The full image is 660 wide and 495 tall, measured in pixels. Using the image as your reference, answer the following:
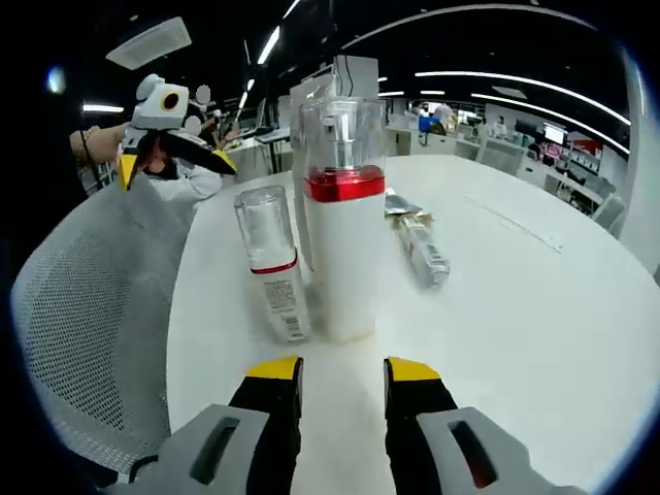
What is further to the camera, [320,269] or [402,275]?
[402,275]

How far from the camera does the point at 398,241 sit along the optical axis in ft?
0.951

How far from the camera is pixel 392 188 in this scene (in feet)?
1.558

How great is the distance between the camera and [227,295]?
0.216 m

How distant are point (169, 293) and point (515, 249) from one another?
538 mm

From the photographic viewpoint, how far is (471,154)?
2127mm

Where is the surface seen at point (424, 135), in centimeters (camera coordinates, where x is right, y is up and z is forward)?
(110.7, 165.6, 250.2)

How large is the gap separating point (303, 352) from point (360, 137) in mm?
158

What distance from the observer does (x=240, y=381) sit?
0.138 meters

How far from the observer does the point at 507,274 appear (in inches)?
8.79

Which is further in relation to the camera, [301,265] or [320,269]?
[301,265]

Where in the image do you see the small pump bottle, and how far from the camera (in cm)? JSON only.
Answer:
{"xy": [273, 278], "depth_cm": 12.3}

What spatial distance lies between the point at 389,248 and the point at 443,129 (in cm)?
299.7

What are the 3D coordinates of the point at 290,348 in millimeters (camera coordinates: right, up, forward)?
(-44, -77, 166)

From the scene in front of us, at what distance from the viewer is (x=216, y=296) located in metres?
0.214

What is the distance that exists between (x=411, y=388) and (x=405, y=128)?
3680 millimetres

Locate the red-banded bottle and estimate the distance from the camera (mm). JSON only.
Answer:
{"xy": [337, 242], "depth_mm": 111}

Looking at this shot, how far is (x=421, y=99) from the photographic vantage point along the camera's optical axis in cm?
427.0

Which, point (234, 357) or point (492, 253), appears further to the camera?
point (492, 253)
